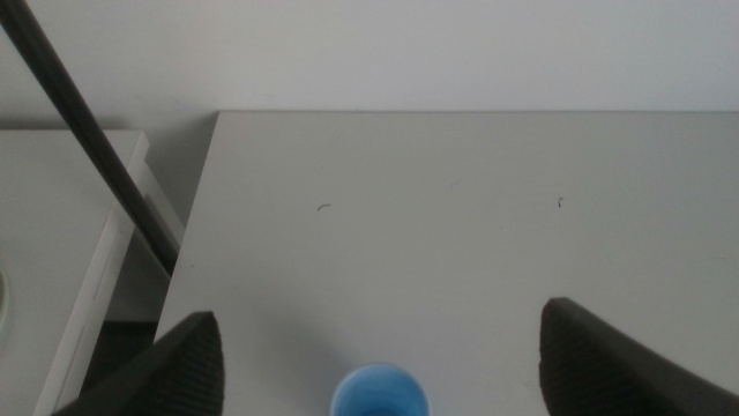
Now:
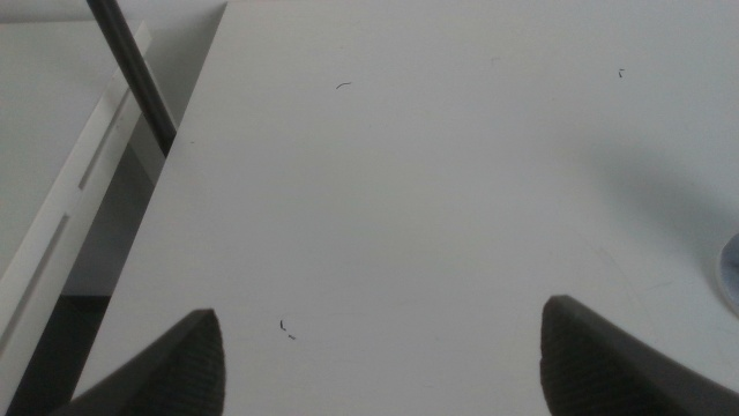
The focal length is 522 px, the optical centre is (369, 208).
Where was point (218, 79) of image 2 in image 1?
[213, 197]
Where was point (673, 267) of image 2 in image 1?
hidden
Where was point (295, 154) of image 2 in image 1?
[281, 279]
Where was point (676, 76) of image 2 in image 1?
[606, 207]
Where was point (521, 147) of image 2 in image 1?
[473, 277]
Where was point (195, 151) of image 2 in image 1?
[195, 275]
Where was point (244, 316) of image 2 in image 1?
out of view
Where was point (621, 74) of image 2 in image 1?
[561, 203]
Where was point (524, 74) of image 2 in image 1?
[479, 200]
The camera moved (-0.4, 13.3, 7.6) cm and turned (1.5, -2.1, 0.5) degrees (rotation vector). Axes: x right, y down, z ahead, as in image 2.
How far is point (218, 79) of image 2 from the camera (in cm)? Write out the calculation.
In image 1: (213, 197)
Lens distortion: small
With the camera's turn undone = (213, 197) rotated by (-1.5, 2.1, -0.5) degrees = (234, 212)
Shift in y = 212 - 79 = 133 px
Pixels from centre = 212 - 208 = 4 px
Depth = (focal length * move down - pixels from centre * move ahead) / shift = (522 * 13.3 - 4 * 7.6) / 133 = (6942.6 - 30.4) / 133 = 6912.2 / 133 = 52.0 cm
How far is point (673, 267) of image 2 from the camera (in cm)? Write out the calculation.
In image 1: hidden, so can't triangulate
Depth by eye ~ 36.0 cm
